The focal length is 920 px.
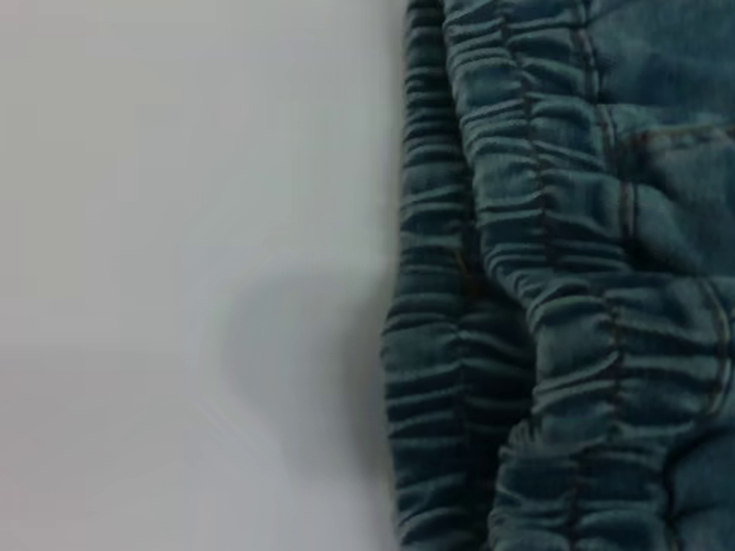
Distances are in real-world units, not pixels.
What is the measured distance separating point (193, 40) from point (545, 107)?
101mm

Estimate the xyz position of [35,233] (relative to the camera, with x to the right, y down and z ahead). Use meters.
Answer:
(-0.085, -0.011, 0.236)

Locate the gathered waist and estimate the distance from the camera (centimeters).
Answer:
(527, 289), 22.3 centimeters

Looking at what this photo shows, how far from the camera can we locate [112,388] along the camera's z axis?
0.723 feet

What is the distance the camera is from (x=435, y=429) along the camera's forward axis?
8.58 inches

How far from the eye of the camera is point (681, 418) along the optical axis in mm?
211

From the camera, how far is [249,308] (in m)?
0.231

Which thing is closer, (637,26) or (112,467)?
(112,467)

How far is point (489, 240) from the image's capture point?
9.04 inches

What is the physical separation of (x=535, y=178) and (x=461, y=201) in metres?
0.020

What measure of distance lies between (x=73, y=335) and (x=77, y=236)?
1.07 inches

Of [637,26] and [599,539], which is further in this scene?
[637,26]

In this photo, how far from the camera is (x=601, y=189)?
0.239 metres

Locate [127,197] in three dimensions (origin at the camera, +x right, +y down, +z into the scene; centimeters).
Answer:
(-6.3, -2.1, 24.2)

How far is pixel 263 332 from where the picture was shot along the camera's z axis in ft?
0.750

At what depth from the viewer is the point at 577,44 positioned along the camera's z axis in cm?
25.9
